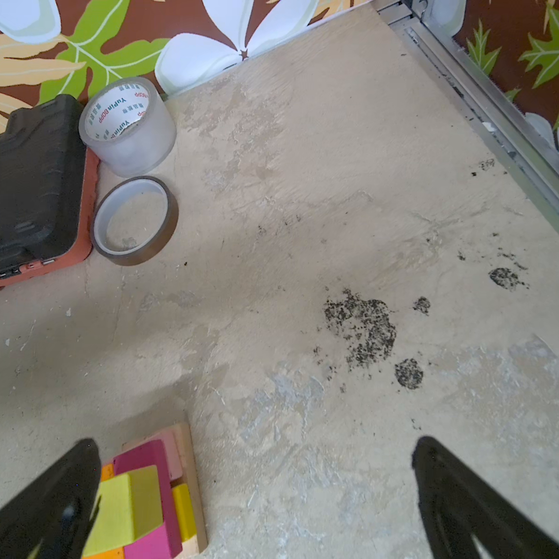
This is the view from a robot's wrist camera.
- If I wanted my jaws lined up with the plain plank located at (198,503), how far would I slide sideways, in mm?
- Left 37 mm.
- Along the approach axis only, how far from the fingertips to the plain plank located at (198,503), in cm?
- 6.7 cm.
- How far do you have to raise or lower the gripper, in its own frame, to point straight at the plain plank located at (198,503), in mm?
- Down 141 mm.
